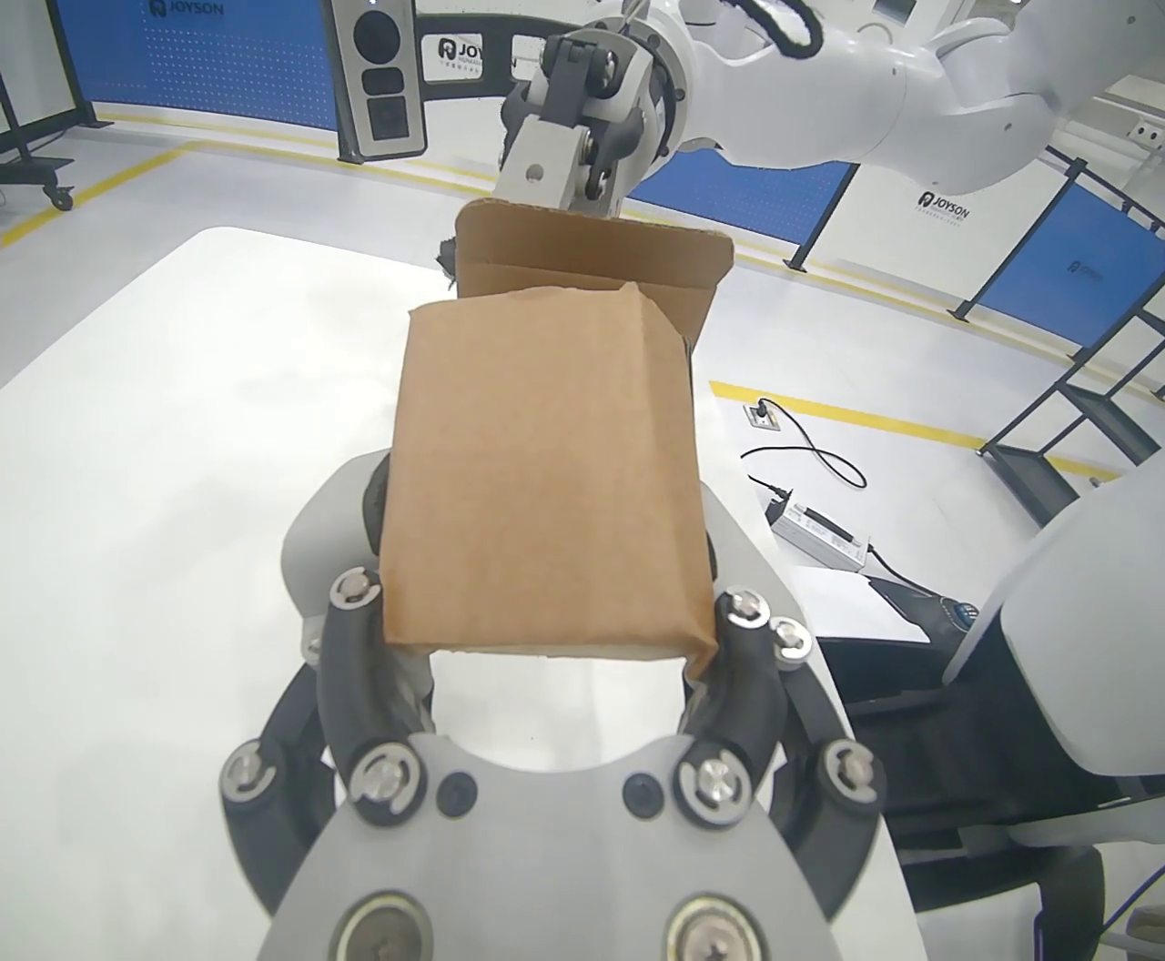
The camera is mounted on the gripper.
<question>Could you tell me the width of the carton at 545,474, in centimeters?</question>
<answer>approximately 6.9 cm</answer>
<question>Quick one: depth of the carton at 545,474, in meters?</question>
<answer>approximately 0.092 m</answer>
